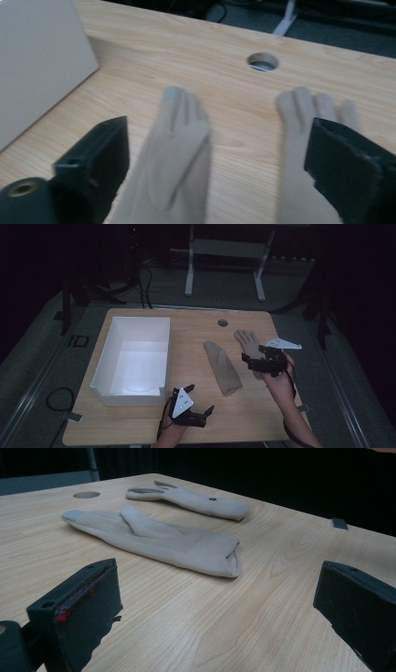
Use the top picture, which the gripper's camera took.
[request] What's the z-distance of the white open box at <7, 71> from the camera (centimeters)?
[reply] about 27 cm
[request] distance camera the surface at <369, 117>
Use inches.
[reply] about 12 in
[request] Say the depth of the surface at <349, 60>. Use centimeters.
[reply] about 39 cm
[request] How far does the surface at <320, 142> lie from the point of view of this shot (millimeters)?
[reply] about 87 mm
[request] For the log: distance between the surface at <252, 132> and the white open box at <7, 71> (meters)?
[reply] about 0.29 m
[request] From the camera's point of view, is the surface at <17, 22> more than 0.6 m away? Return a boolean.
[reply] false
